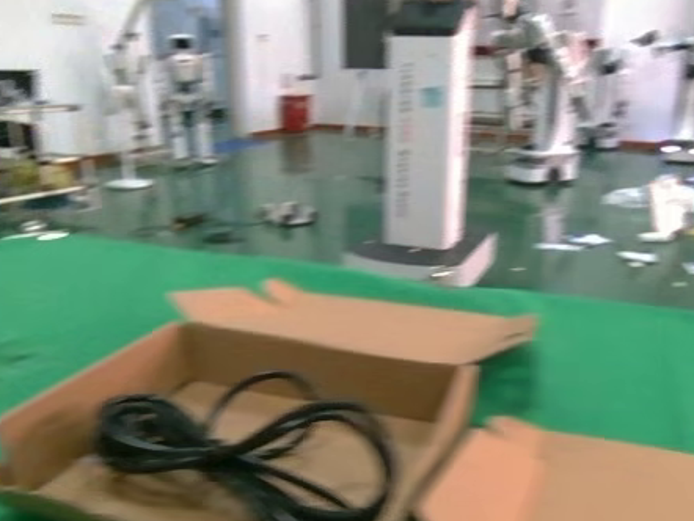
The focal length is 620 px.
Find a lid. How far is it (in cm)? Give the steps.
Position in the image: (363, 325)
Endpoints: (171, 296), (518, 345)
Span in the image = sqrt((518 - 171)**2 + (345 - 296)**2) = 350 px
Real span ~ 30.8 cm
Distance = focal length * real span / span in the image = 620 * 30.8 / 350 = 54.6 cm
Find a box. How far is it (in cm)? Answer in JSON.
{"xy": [398, 360], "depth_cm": 45.9}
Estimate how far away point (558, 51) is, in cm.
494.7
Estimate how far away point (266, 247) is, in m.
3.669
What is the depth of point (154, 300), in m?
0.702
